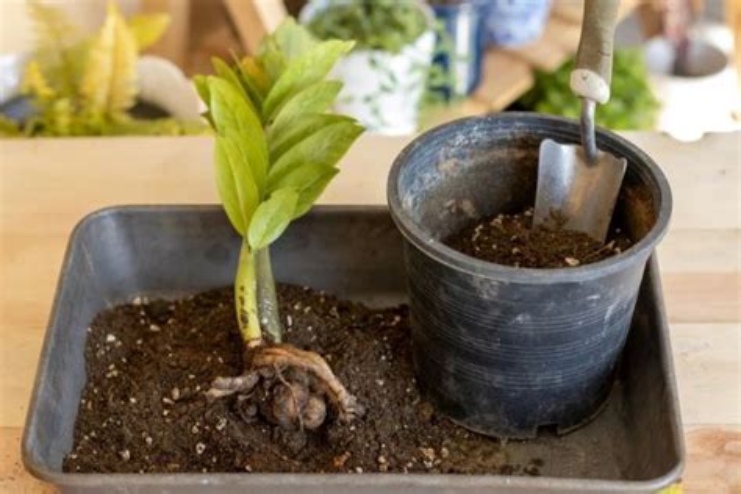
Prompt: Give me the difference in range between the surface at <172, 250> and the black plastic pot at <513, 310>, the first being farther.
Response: 18.5 cm.

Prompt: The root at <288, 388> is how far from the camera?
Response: 95.1 cm.

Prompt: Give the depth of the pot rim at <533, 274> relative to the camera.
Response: 88.1 cm.

